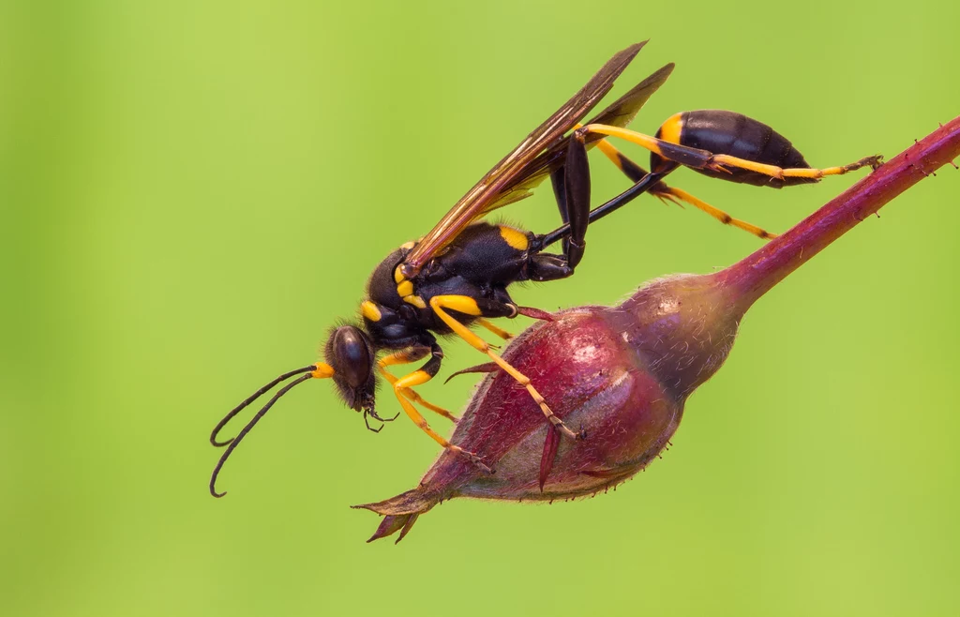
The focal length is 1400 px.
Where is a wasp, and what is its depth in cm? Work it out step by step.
Position in the image: (507, 252)
Opposite edges: (214, 468), (737, 113)
Apparent size = sqrt((737 - 214)^2 + (468 - 113)^2) = 632 px
True size ≈ 3.0 cm
Distance = focal length * true size / apparent size = 1400 * 3.0 / 632 = 6.6 cm
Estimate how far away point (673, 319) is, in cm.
5.7
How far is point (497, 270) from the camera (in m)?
0.069
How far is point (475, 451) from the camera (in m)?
0.057
